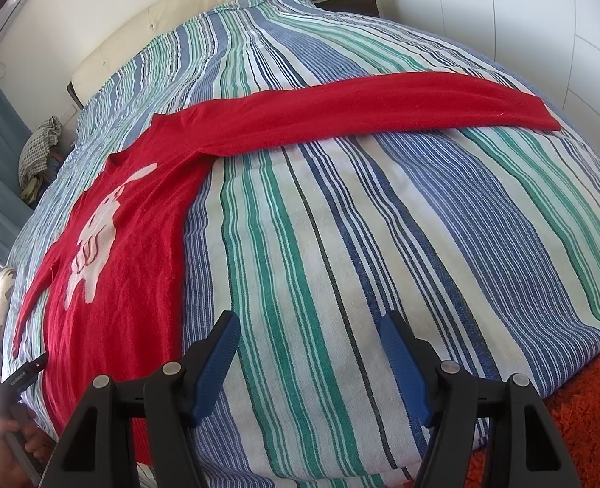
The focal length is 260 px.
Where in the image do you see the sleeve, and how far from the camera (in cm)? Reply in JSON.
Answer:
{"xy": [369, 109], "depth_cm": 20.1}

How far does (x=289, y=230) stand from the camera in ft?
0.547

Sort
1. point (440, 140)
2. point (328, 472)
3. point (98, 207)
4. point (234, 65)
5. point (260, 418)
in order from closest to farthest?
point (328, 472)
point (260, 418)
point (440, 140)
point (98, 207)
point (234, 65)

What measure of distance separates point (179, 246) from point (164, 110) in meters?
0.408

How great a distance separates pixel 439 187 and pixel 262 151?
0.154m

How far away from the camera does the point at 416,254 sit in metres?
0.130

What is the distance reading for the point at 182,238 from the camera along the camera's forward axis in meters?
0.193

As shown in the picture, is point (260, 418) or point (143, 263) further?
point (143, 263)

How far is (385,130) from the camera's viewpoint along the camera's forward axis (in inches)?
7.29

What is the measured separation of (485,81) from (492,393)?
10.35 inches

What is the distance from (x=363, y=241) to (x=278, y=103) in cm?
19.8

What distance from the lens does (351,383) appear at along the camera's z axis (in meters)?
0.110

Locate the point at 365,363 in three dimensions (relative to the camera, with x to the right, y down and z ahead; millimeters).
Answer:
(31, 57, 112)

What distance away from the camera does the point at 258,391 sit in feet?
0.402

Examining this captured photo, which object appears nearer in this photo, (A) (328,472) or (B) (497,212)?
(A) (328,472)

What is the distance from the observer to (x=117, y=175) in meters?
0.354

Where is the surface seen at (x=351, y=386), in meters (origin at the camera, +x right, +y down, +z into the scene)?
(0.024, 0.067, 0.109)

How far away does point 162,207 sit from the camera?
0.734 feet
